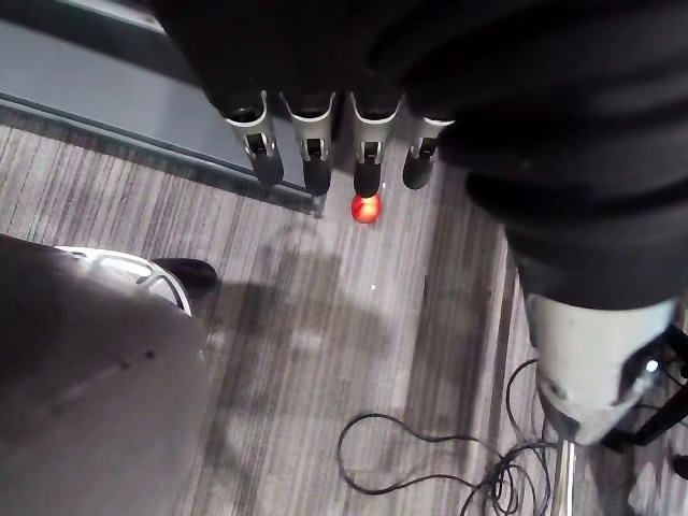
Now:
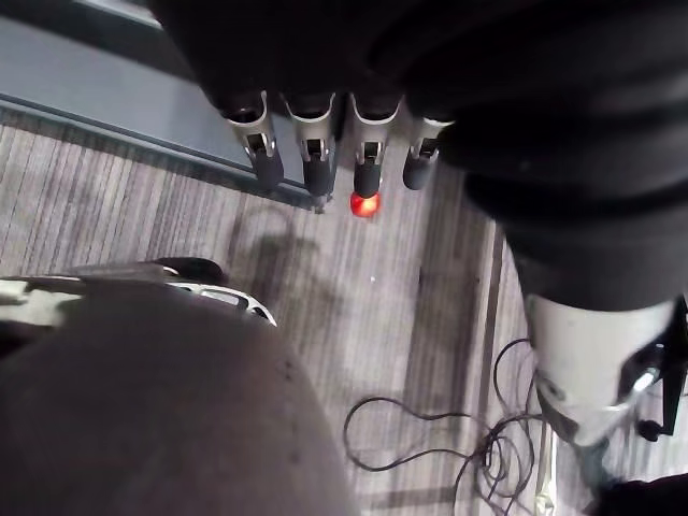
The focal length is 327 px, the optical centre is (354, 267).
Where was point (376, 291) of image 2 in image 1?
[377, 300]
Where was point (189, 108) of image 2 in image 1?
[184, 108]
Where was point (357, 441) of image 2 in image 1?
[351, 460]
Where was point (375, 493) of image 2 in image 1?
out of view
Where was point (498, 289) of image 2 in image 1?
[511, 303]
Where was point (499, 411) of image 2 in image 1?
[512, 437]
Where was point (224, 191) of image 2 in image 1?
[221, 194]
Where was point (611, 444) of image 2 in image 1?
[639, 480]
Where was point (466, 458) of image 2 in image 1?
[473, 487]
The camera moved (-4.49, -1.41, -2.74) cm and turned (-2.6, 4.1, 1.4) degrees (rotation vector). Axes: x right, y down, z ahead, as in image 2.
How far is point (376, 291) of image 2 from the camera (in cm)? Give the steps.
Match in image 1: (377, 300)
Lens distortion: small
Without the rotation = (377, 300) rotated by (2.6, -4.1, -1.4) degrees = (354, 285)
Disparity in x = 354 - 376 = -22 px
Pixels from centre = 354 - 354 = 0 px
Depth = (focal length × move right - pixels from centre × move ahead) / disparity = (327 × (-4.49) - 0 × (-2.74)) / (-22) = (-1468.23 - 0) / (-22) = -1468.23 / (-22) = 66.7 cm
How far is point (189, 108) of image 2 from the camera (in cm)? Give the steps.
Match in image 1: (184, 108)
Lens distortion: small
Without the rotation = (184, 108) rotated by (2.6, -4.1, -1.4) degrees = (144, 87)
Disparity in x = 144 - 189 = -45 px
Pixels from centre = 144 - 354 = -210 px
Depth = (focal length × move right - pixels from centre × move ahead) / disparity = (327 × (-4.49) - (-210) × (-2.74)) / (-45) = (-1468.23 - 575.4) / (-45) = -2043.63 / (-45) = 45.4 cm
